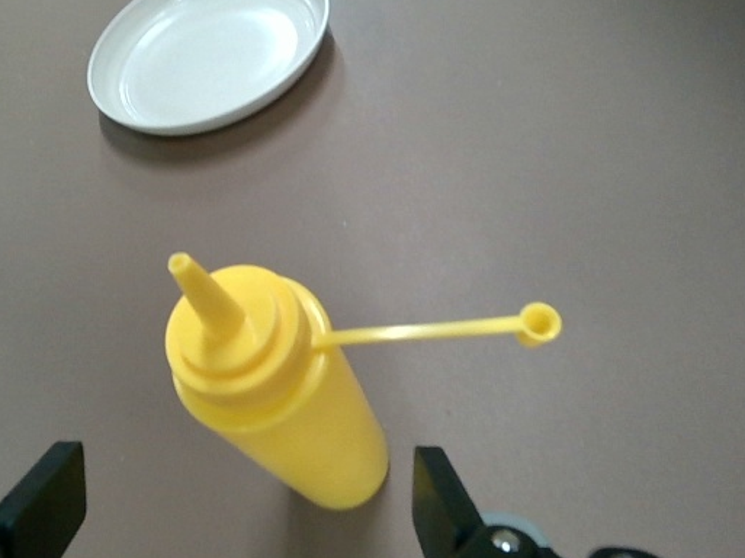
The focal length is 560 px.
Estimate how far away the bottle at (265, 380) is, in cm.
14.7
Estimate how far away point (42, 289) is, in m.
0.375
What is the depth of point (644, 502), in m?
0.228
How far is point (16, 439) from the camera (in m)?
0.320
